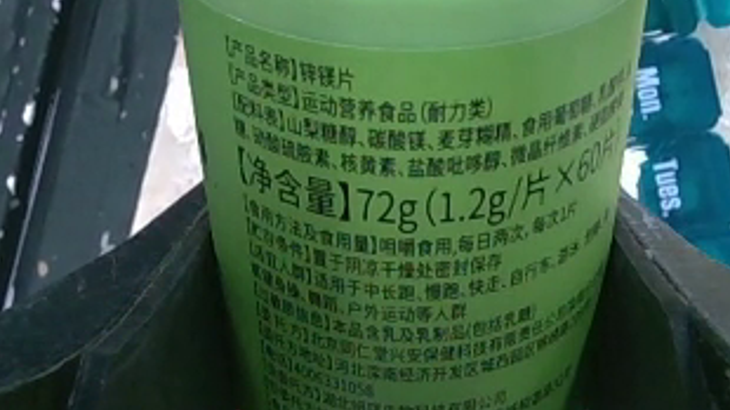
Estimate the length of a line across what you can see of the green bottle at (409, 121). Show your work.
True span ≈ 5.0 cm
Opposite edges: (198, 121), (625, 121)
Span in pixels = 625 − 198 = 427 px
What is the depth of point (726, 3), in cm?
26.8
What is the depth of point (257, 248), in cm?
10.9
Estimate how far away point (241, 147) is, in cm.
10.3
